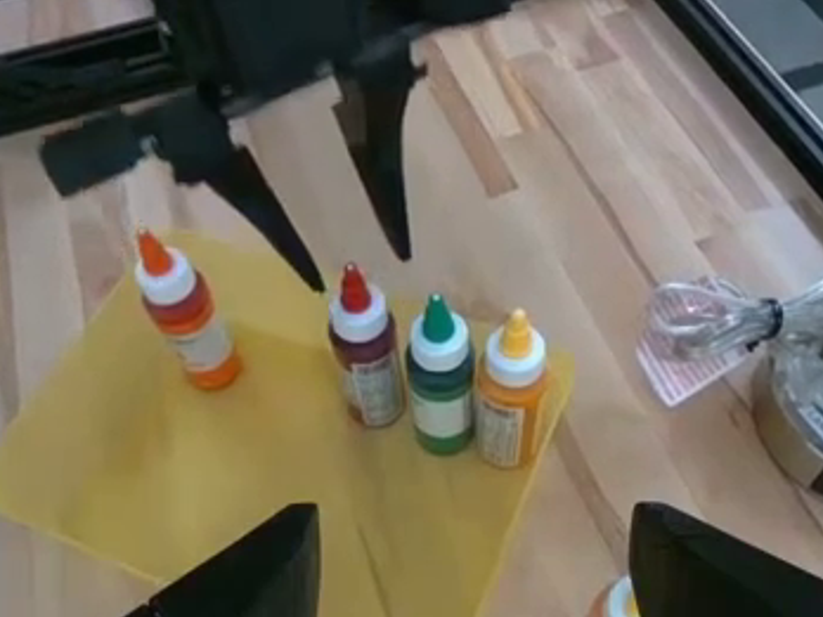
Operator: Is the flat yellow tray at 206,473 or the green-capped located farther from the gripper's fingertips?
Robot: flat yellow tray
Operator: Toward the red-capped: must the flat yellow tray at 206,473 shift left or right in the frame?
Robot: right
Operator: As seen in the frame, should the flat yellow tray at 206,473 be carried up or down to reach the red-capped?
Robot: up
